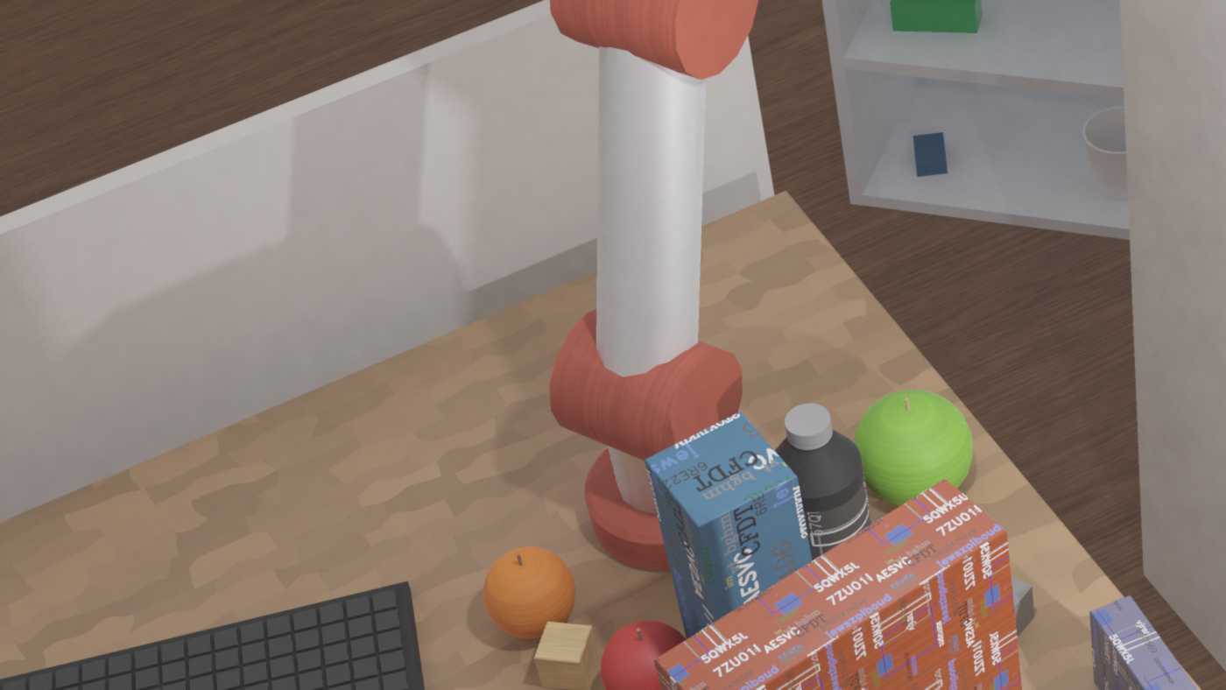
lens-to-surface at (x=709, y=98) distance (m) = 2.01
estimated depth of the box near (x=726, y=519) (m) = 1.52
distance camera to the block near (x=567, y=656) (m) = 1.67
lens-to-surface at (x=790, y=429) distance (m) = 1.64
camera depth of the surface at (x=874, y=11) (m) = 2.94
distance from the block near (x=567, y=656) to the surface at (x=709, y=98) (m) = 0.54
